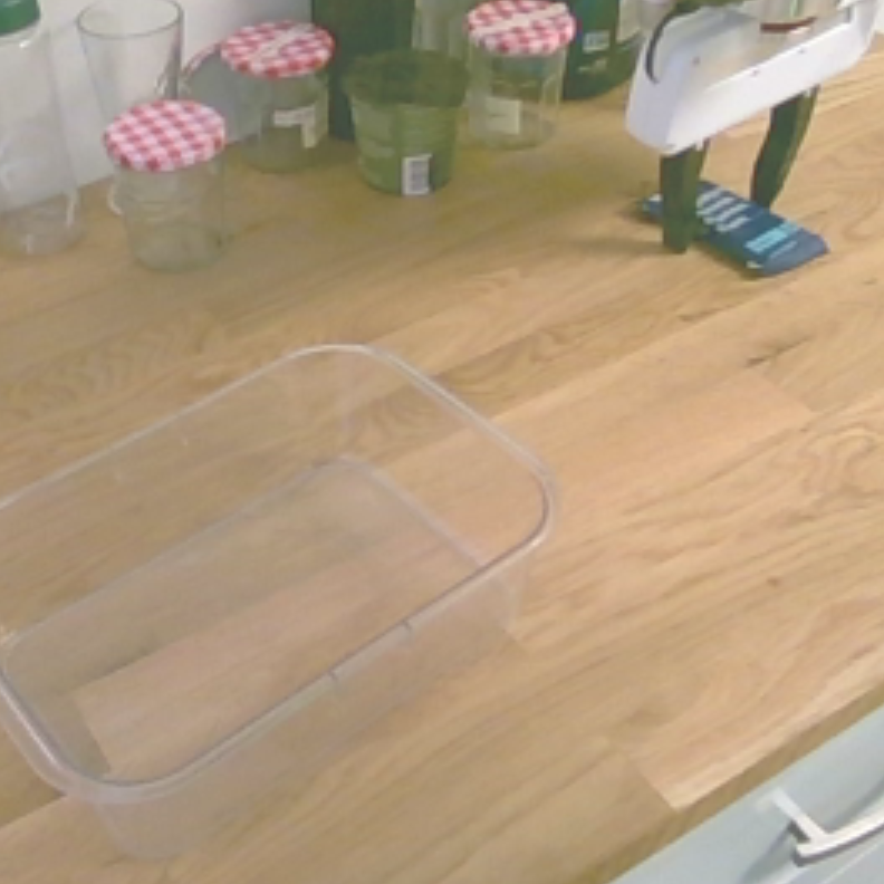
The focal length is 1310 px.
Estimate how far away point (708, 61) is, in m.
0.776
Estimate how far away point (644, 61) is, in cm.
77.1
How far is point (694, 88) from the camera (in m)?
0.783
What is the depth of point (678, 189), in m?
0.855
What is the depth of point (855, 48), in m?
0.859
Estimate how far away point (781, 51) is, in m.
0.818
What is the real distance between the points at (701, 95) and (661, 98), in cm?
3.0
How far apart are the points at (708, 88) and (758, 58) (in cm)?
4.6
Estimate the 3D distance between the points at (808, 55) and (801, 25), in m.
0.050
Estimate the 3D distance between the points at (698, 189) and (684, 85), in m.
0.100
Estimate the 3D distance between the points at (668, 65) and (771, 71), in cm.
9.4
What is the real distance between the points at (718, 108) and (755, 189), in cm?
14.4
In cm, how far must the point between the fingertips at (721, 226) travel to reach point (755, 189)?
4.3
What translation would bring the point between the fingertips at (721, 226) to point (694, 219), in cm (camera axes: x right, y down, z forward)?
-3.3, -0.1, -4.4
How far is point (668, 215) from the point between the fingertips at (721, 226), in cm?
5.8
